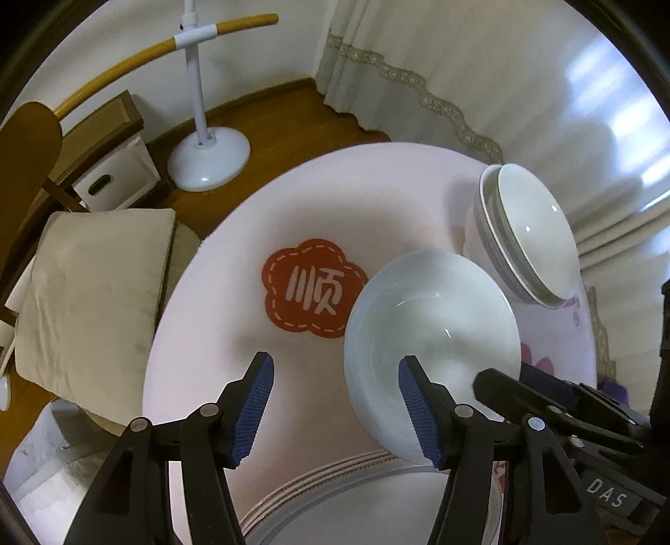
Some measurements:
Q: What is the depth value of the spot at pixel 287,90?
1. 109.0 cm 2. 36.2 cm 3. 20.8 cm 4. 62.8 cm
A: 1
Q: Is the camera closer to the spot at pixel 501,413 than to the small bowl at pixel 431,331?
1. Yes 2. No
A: 1
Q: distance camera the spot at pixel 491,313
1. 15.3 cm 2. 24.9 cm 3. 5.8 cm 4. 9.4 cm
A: 1
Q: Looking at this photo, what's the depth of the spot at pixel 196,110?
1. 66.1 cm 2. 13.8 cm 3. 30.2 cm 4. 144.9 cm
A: 1
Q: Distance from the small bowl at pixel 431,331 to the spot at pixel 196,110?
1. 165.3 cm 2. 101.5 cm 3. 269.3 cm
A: 2
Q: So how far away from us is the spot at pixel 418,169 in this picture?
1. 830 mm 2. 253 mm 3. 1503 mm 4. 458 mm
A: 2
